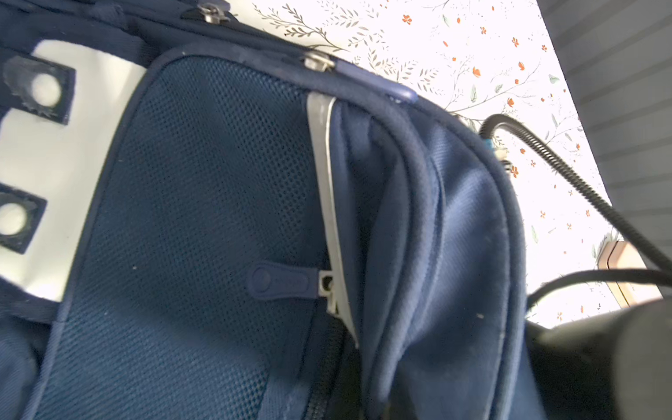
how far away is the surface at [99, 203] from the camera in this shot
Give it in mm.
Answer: roughly 139 mm
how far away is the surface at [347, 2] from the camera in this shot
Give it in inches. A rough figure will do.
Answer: roughly 14 in
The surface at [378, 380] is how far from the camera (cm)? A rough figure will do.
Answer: roughly 7 cm
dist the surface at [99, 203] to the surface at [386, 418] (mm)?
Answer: roughly 140 mm
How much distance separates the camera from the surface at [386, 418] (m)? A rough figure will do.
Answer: roughly 0.07 m
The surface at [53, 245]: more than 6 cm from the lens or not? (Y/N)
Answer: Y
